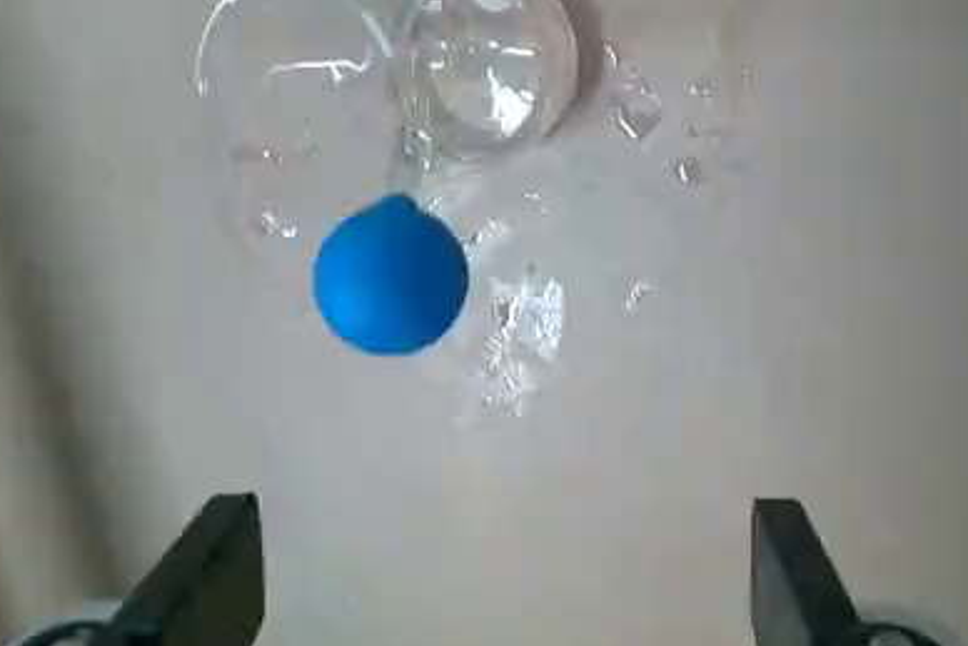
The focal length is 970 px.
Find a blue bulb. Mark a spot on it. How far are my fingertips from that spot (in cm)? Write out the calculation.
Where the fingertips would meet: at (511, 519), depth ≈ 15.6 cm
Blue bulb: at (392, 265), depth ≈ 20.7 cm
Ahead = object depth − fingertip depth = 20.7 − 15.6 = 5.1 cm
Right of the fingertips ≈ -2.8 cm
Down from the fingertips ≈ -3.7 cm
Total distance = √(ahead² + right² + down²) = √(5.1² + (-2.8)² + (-3.7)²) = 6.9 cm
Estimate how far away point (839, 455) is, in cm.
38.7
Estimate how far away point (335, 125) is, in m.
0.469
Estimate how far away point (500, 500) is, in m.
0.476
